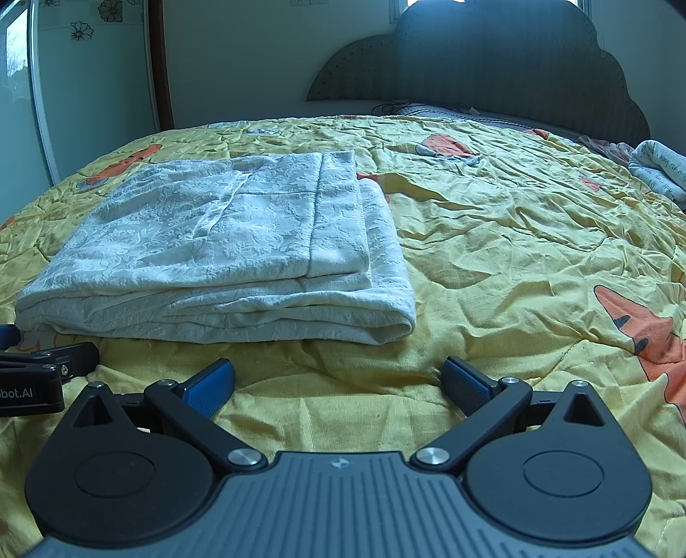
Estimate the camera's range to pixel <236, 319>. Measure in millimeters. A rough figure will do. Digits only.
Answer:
160
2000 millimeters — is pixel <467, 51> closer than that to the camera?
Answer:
Yes.
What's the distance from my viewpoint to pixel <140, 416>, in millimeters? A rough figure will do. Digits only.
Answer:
76
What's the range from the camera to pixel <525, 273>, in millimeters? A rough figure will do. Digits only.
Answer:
202
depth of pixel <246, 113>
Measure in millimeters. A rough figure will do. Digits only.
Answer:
1358
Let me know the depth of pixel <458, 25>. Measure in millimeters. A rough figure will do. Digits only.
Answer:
995
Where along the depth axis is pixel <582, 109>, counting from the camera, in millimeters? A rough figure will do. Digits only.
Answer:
1126
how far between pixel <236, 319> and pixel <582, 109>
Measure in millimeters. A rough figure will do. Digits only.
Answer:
1903
